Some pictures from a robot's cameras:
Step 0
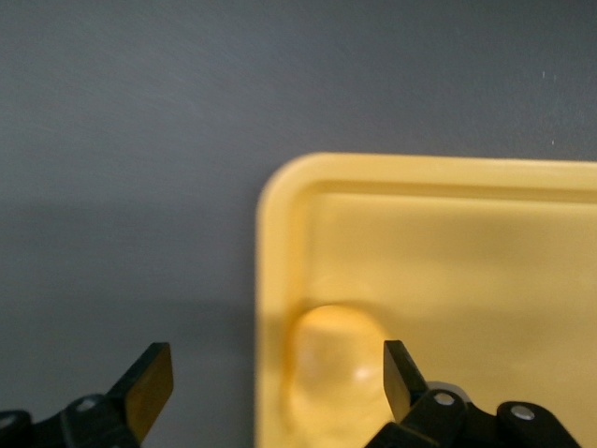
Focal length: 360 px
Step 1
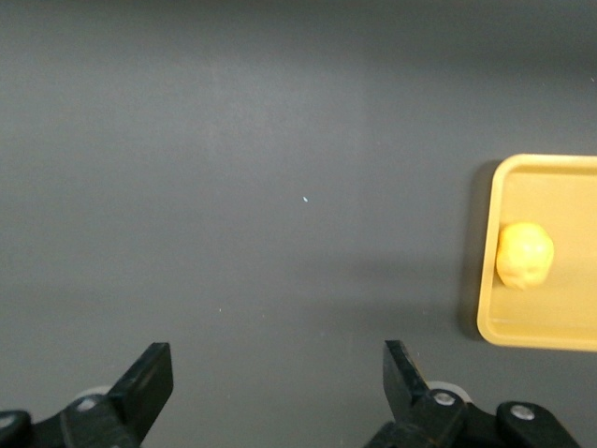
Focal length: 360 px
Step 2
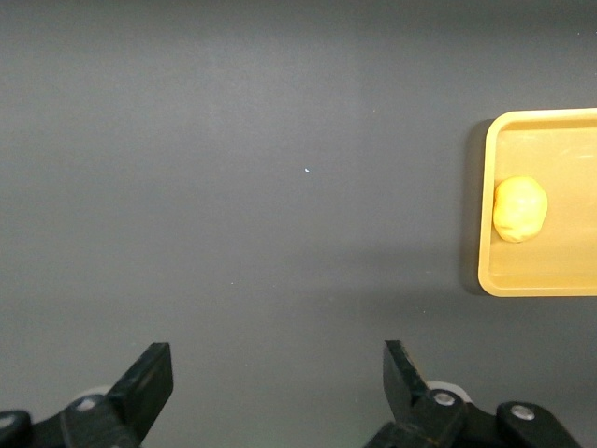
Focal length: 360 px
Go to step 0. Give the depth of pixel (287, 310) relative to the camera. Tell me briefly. Estimated at 21.9 centimetres.
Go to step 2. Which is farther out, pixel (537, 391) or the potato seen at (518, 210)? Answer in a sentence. Pixel (537, 391) is further away.
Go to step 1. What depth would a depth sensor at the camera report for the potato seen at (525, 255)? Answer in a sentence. It's 45.6 centimetres away.
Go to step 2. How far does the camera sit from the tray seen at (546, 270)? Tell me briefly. 54.1 centimetres or so.
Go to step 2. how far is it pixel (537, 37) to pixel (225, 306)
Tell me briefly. 59.7 centimetres
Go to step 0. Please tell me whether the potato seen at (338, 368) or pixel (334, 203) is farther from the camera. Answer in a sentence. Pixel (334, 203) is more distant.
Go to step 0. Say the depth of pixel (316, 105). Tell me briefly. 21.6 centimetres or so.
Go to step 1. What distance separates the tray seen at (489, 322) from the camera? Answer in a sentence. I'd say 51.2 centimetres.
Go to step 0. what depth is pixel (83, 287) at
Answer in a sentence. I'd say 25.2 centimetres.
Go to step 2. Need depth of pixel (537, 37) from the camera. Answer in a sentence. It's about 49.0 centimetres away.
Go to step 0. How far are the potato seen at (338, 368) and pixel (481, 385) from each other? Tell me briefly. Around 11.0 centimetres.
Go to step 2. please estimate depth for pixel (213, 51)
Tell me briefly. About 52.2 centimetres.
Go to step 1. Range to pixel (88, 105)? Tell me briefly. Roughly 52.6 centimetres.
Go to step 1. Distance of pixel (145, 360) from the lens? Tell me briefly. 13.2 centimetres.
